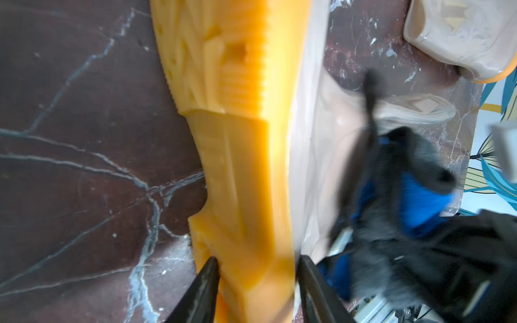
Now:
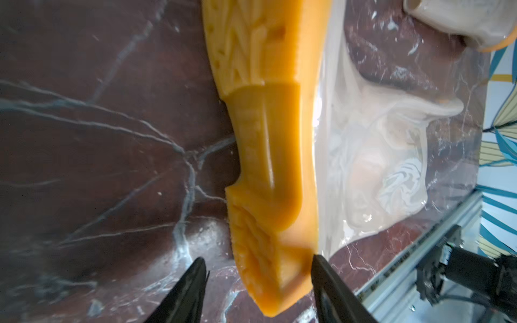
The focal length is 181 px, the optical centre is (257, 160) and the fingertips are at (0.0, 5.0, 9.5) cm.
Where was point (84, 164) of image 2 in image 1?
[13, 205]
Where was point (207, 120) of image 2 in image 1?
[178, 152]
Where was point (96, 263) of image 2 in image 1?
[26, 320]
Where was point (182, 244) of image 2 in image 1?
[140, 290]
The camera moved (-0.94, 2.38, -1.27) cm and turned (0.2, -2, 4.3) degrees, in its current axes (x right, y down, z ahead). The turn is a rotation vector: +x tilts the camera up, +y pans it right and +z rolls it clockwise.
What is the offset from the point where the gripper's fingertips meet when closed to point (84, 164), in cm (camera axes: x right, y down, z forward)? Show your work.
Same point in image 1: (13, 205)
Lens distortion: small
Without the rotation = (13, 205) rotated by (-0.2, 2, -4.3) degrees = (34, 221)
Parallax in y = 221 − 164 = 57 px
Pixels from centre = 221 − 160 = 61 px
Depth = (focal length × move down − pixels from centre × move ahead) ÷ parallax = (181 × 2.38 − 61 × (-1.27)) ÷ 57 = (430.78 − (-77.47)) ÷ 57 = 508.25 ÷ 57 = 8.9 cm
Right of the camera = (x − centre x) × depth ÷ focal length = (84 − 257) × 8.9 ÷ 181 = -8.5 cm
Down from the camera = (y − centre y) × depth ÷ focal length = (164 − 160) × 8.9 ÷ 181 = 0.2 cm
From the fingertips = (right, down, depth) − fingertips = (-8.5, 0.2, 8.9) − (0.0, 5.0, 9.5) = (-8.5, -4.8, -0.6) cm
Between the fingers? no
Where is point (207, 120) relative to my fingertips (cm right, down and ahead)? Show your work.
Same point in image 1: (178, 152)
Lens distortion: small
Without the rotation = (178, 152) rotated by (-0.2, 2, -4.3) degrees = (185, 158)
Parallax in y = 158 − 120 = 38 px
Pixels from centre = 158 − 160 = -2 px
Depth = (focal length × move down − pixels from centre × move ahead) ÷ parallax = (181 × 2.38 − (-2) × (-1.27)) ÷ 38 = (430.78 − 2.54) ÷ 38 = 428.24 ÷ 38 = 11.3 cm
Right of the camera ≈ -3.1 cm
Down from the camera ≈ -2.3 cm
From the fingertips = (right, down, depth) − fingertips = (-3.1, -2.3, 11.3) − (0.0, 5.0, 9.5) = (-3.1, -7.3, 1.8) cm
Between the fingers? no
